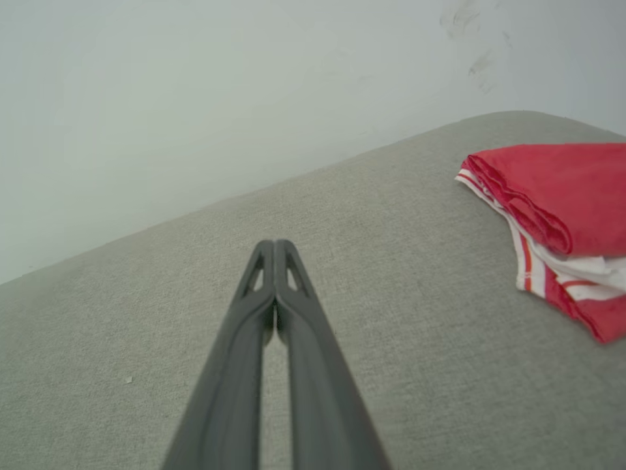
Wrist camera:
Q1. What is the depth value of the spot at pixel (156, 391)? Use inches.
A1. 8.8 inches

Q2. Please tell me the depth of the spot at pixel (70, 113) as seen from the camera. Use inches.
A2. 22.3 inches

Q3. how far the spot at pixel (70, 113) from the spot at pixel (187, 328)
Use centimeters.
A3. 57.9 centimeters

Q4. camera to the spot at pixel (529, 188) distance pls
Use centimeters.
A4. 24.5 centimeters

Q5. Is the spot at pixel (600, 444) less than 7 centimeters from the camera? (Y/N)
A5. N

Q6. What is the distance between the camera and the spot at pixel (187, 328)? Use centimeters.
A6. 26.5 centimeters

